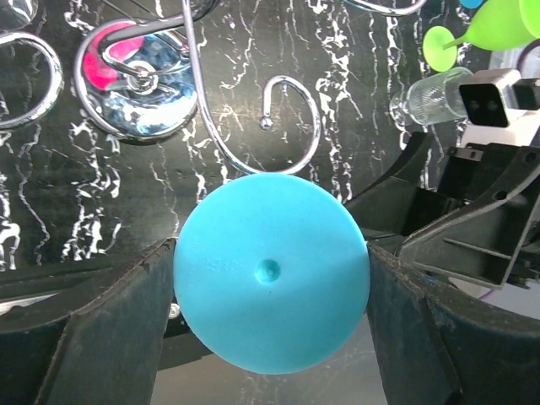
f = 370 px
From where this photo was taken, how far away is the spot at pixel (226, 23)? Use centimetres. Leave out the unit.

48.3

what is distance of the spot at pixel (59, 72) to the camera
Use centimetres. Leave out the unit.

41.5

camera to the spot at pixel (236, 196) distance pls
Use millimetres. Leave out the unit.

136

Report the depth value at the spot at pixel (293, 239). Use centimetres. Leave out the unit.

13.3

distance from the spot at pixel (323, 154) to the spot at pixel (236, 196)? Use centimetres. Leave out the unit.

42.6

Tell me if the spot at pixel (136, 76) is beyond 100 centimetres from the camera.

Nope

